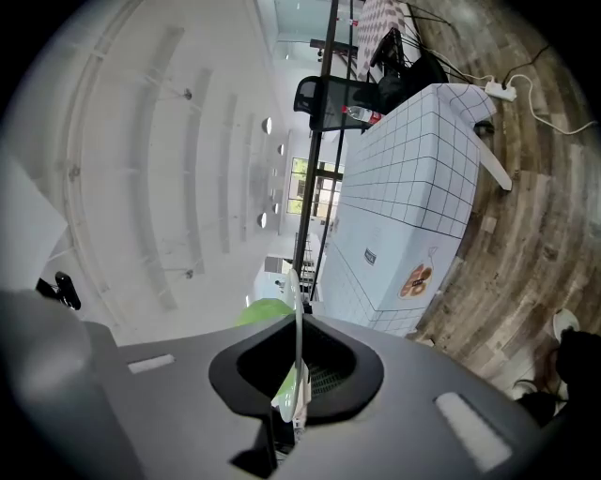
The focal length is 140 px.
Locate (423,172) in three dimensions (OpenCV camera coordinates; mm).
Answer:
(312, -180, 276)

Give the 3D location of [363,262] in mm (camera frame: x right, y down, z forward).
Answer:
(261, 84, 563)

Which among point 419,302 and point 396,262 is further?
point 419,302

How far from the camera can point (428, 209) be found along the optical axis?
29.3 centimetres

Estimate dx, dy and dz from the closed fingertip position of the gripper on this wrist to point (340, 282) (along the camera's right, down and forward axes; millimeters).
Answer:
(235, 184, 688)

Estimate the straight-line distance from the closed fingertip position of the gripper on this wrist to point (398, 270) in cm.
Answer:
38.9

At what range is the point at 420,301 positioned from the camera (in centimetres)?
41.2

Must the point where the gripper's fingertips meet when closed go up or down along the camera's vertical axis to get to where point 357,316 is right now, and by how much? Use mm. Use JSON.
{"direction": "down", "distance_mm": 257}

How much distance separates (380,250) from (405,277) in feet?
0.399

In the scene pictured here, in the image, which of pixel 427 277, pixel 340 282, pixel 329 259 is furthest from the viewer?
pixel 329 259

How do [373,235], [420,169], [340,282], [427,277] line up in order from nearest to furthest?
[420,169] → [427,277] → [373,235] → [340,282]

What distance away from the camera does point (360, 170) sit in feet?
2.248

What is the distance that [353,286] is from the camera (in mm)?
622

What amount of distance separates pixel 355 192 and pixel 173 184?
11.135 ft

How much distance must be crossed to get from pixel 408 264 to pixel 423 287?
14.0 cm

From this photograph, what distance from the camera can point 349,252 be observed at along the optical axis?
2.397 feet

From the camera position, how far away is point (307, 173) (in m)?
1.082

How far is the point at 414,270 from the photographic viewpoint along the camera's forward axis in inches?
14.17

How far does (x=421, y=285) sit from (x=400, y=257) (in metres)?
0.159

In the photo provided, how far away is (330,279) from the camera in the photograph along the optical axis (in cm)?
102.1

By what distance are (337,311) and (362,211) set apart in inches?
22.27

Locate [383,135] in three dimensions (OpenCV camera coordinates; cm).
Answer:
(33.6, -43.6, 45.2)

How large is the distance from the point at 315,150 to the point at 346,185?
41.1 centimetres

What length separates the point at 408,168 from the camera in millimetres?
328

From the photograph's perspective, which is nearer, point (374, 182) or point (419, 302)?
point (419, 302)

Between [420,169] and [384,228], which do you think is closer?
[420,169]
